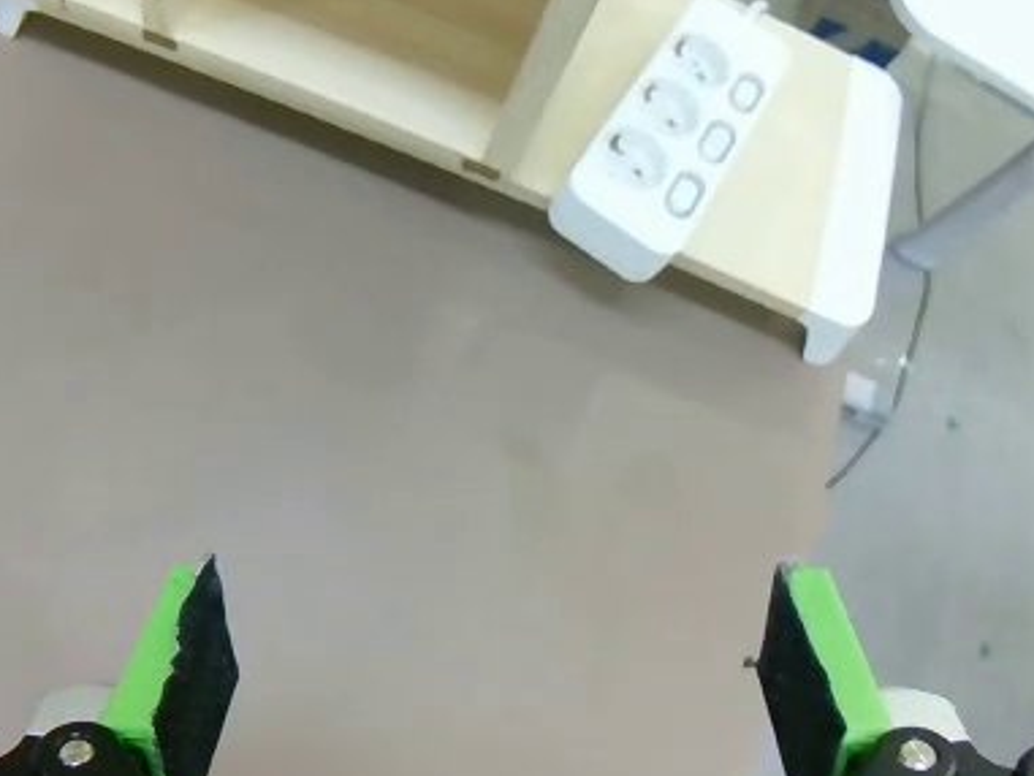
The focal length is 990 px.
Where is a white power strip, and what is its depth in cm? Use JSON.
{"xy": [633, 199], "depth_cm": 49.2}
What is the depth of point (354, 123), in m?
0.524
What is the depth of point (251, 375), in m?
0.522
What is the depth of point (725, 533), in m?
0.540
